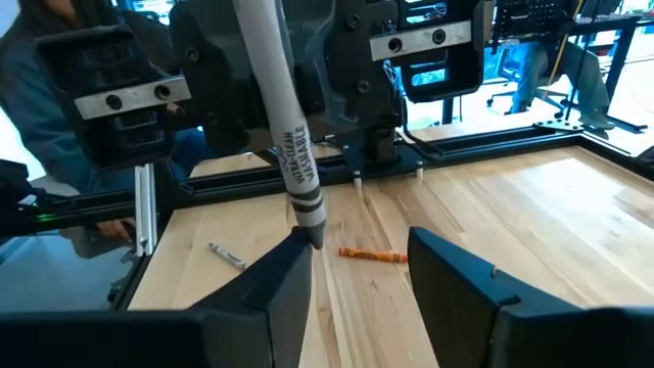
Q: Which way in the image should the orange crayon seen at (373, 255) be dragged so it ends up nearer the lone grey crayon seen at (226, 255), right or left?
A: left
B: right
A: A
Q: Trimming a strip off just one side edge, which side, left or right, would you crop to cut out the orange crayon seen at (373, 255) but keep the lone grey crayon seen at (226, 255)?
A: right
B: left
A: A
